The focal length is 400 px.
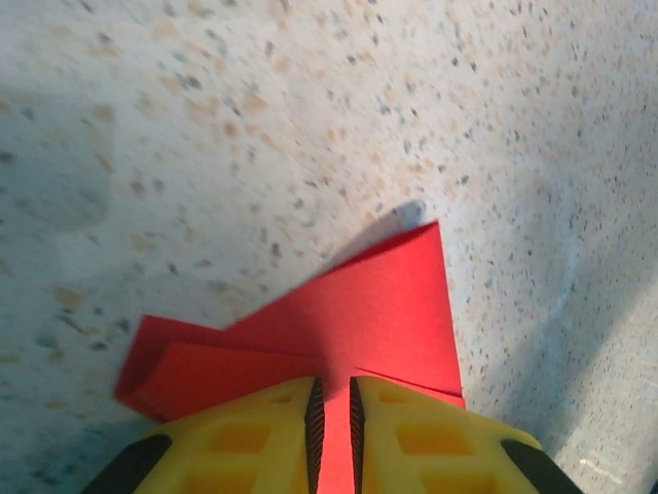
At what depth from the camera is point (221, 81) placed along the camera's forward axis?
0.228 feet

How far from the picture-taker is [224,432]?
7.0cm

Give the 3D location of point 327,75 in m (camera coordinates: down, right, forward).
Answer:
(-0.035, 0.000, 0.082)

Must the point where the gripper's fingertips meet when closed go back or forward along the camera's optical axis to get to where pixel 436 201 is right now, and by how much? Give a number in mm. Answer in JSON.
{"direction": "forward", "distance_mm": 18}

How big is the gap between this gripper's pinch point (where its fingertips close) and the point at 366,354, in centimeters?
1.4

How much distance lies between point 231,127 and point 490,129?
84 millimetres

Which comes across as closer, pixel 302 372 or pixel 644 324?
pixel 302 372

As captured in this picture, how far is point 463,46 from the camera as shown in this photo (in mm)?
107

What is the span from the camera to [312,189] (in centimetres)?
8.5

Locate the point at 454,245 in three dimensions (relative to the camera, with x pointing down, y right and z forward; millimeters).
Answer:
(0, 38, 120)

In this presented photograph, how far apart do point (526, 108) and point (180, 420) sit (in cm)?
13.5

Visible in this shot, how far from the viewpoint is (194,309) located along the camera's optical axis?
0.241 ft

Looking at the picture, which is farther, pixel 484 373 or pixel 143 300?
pixel 484 373

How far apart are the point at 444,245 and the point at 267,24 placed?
0.075 meters

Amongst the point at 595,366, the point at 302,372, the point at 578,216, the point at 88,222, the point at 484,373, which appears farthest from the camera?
the point at 595,366

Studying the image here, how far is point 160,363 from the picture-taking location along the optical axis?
0.071 metres

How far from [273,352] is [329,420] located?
28 millimetres

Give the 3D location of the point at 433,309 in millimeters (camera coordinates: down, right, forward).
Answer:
(18, 30, 116)

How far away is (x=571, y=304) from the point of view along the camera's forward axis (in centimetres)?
18.2

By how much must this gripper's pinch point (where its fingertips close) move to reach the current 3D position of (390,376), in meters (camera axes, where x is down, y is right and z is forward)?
(0.001, 0.016, 0.017)

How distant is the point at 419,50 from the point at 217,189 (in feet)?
0.204

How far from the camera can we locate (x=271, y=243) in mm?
81

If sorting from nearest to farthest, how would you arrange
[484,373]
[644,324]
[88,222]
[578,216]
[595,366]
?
[88,222], [484,373], [578,216], [595,366], [644,324]

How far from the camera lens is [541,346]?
0.556 ft

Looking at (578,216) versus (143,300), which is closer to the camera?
(143,300)

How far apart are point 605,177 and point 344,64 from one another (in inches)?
6.23

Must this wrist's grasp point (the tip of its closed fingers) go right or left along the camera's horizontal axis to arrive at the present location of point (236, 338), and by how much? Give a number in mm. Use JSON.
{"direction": "left", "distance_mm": 20}
